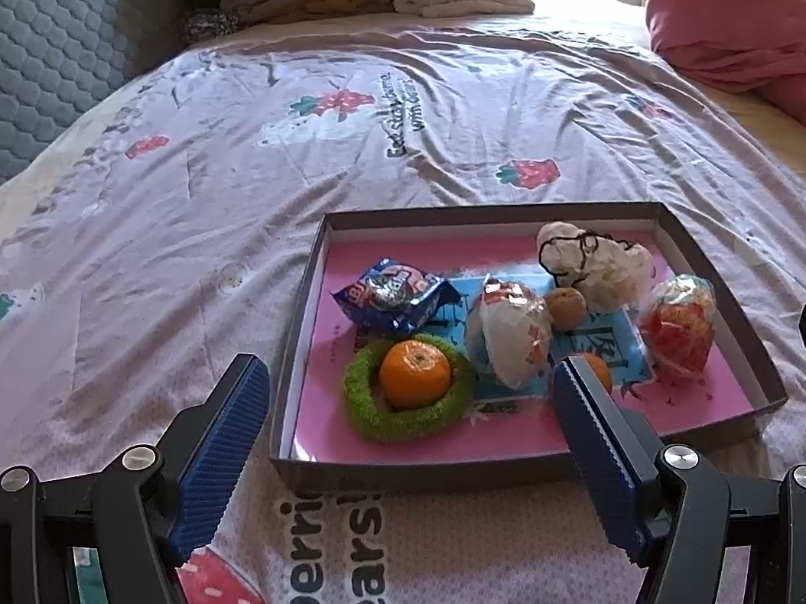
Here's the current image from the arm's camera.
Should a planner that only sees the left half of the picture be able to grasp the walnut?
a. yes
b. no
b
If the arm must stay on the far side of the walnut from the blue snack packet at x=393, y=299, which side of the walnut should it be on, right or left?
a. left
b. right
b
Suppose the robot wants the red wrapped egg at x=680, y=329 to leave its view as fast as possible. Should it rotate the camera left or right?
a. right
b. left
b
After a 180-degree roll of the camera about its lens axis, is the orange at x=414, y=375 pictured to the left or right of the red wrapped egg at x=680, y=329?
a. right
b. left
a
